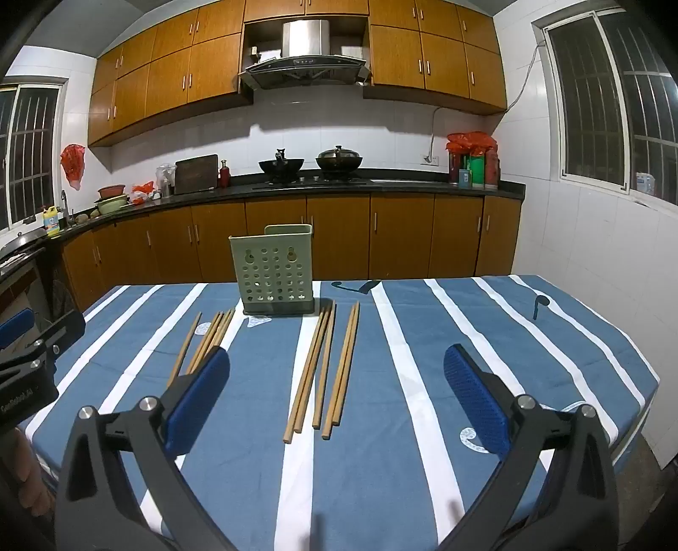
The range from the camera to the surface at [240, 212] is 148 centimetres.
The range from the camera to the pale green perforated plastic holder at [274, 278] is 42 centimetres.
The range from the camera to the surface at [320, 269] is 166 centimetres.
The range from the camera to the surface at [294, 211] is 150 centimetres.
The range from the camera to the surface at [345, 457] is 20 centimetres.
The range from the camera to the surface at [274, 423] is 24 centimetres.
